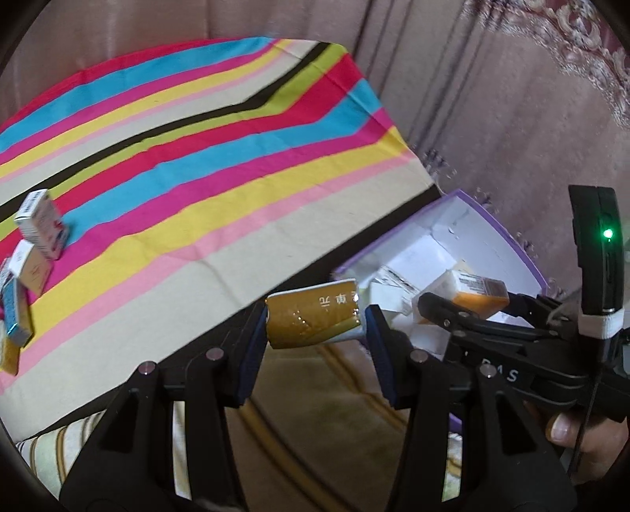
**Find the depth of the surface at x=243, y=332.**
9.3 cm

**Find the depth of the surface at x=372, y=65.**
49.5 cm

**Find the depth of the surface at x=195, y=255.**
18.4 cm

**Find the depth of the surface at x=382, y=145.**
37.9 cm

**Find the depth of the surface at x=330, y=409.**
11.1 cm

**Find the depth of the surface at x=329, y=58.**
33.9 cm

